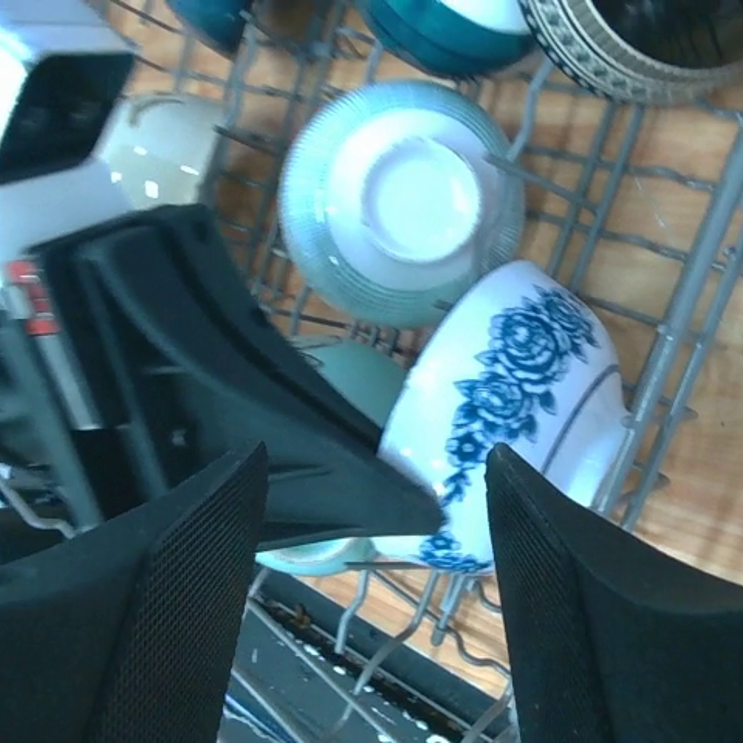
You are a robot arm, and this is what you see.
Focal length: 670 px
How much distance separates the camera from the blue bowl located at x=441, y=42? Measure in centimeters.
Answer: 26.1 centimetres.
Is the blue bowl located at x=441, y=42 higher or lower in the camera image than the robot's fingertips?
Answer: Higher.
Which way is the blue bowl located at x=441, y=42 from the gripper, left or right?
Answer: Right.
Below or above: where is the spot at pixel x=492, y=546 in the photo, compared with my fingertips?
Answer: Below.
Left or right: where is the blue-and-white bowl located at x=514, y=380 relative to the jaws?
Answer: Right.
